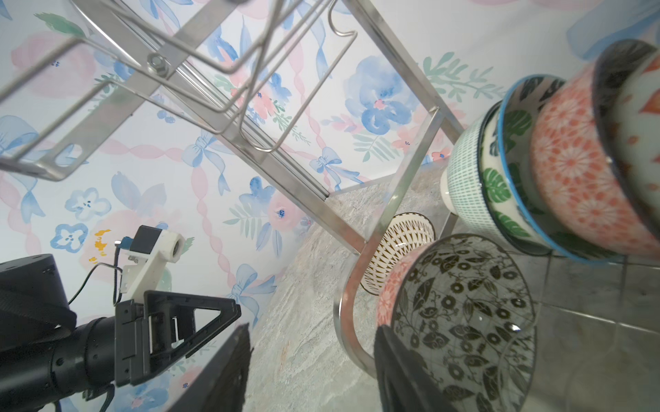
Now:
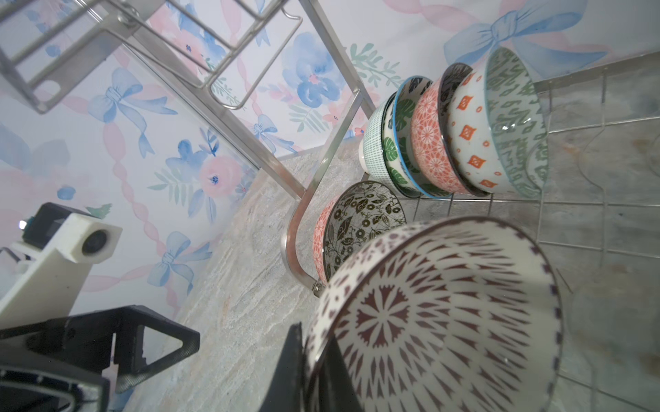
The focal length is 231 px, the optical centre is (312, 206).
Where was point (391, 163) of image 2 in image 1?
[498, 205]
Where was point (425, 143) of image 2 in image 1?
[568, 176]
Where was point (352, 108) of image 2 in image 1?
[430, 131]
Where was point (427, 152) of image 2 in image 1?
[572, 190]
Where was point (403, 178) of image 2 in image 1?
[522, 228]
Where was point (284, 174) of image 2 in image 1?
[338, 223]
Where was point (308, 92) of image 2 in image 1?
[374, 119]
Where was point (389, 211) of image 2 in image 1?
[497, 276]
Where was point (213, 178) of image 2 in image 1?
[280, 212]
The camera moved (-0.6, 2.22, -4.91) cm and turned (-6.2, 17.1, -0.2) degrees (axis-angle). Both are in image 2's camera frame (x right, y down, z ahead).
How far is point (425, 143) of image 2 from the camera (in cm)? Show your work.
Match in image 1: (568, 176)
Lens distortion: small
With the camera's turn undone = (568, 176) rotated by (6.2, -17.1, 0.2) degrees = (453, 160)
Disparity in x = 453 − 425 = 28 px
Pixels from centre = 453 − 312 = 141 px
Depth = (focal length × move right − pixels from centre × move ahead) / disparity = (231 × (-0.6) − 141 × (-4.91)) / 28 = (-138.6 − (-692.31)) / 28 = 553.71 / 28 = 19.8 cm
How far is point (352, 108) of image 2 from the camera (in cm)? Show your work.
Match in image 1: (430, 131)
Lens distortion: small
With the camera's turn undone = (430, 131) rotated by (6.2, -17.1, 0.2) degrees = (356, 111)
Disparity in x = 356 − 352 = 4 px, too small to triangulate
Depth ≈ 28.6 cm
